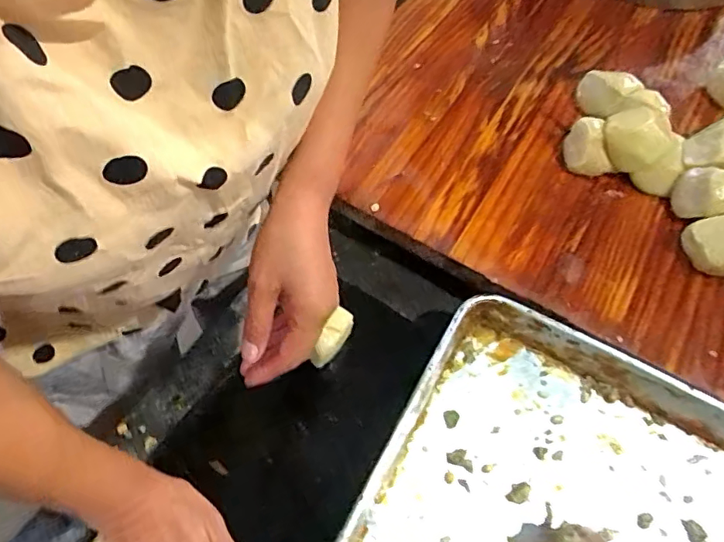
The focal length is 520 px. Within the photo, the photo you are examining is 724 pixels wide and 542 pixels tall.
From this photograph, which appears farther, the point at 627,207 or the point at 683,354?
the point at 627,207

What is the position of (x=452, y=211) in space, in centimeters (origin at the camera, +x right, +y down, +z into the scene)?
(9.5, -6.8, 58.2)

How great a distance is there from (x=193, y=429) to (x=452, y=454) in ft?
0.800

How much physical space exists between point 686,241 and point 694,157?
101 mm

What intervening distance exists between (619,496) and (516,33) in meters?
0.601

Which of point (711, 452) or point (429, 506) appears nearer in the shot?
point (429, 506)

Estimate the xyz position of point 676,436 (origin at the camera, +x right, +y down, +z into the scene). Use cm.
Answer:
(27.7, 14.5, 52.5)

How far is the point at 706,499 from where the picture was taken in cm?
50.2

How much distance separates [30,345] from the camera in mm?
438

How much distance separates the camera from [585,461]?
1.678 ft

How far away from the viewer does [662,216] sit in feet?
1.997

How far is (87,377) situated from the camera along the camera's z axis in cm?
54.8

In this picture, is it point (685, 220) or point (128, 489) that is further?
point (685, 220)

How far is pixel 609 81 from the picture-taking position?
659mm

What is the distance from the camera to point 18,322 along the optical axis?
418mm

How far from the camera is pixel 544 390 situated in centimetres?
53.1

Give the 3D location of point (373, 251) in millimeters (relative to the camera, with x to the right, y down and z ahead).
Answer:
(10, -25, 616)

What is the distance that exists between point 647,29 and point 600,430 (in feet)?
1.909

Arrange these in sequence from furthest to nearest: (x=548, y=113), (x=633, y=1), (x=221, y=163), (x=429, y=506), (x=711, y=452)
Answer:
(x=633, y=1) → (x=548, y=113) → (x=711, y=452) → (x=429, y=506) → (x=221, y=163)

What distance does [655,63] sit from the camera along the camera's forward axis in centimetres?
72.7

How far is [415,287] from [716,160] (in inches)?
13.25

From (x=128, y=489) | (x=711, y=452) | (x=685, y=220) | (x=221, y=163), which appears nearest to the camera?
(x=221, y=163)

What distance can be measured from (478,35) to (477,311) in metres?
0.440
